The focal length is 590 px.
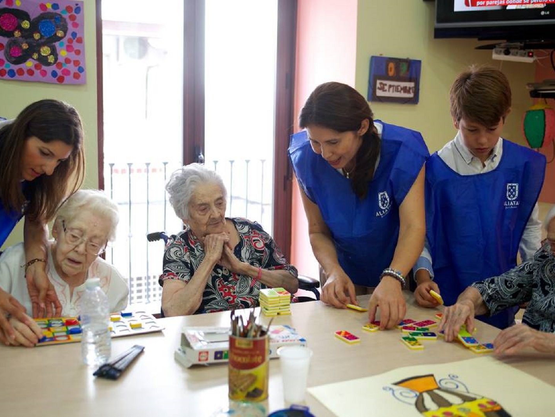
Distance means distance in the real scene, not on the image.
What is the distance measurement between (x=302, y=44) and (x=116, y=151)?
55.0 inches

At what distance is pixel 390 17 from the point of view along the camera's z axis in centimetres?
357

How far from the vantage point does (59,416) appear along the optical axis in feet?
3.94

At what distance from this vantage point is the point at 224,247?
2.21 m

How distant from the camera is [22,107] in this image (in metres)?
2.87

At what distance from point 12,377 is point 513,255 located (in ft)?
5.65

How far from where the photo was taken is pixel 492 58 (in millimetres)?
4005

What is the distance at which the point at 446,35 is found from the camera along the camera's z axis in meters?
3.51

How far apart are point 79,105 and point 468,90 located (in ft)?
6.34

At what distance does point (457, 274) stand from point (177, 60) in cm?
219

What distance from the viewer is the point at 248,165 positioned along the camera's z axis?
393 centimetres

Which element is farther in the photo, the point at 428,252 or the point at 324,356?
the point at 428,252

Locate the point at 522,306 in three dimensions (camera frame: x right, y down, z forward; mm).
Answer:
(856, 340, 2058)

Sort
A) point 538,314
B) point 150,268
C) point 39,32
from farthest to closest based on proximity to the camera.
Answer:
point 150,268 > point 39,32 > point 538,314

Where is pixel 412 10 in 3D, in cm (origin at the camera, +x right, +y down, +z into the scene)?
(84, -122, 364)

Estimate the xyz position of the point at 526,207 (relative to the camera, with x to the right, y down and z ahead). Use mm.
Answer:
(911, -5, 2158)

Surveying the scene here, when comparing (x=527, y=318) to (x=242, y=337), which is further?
(x=527, y=318)

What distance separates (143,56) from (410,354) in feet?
8.37

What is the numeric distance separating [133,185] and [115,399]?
244 cm

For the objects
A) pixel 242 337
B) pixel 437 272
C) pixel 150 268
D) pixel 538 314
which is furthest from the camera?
pixel 150 268

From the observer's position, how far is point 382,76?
357cm

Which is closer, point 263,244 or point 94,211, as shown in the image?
point 94,211

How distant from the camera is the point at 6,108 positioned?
9.29 ft
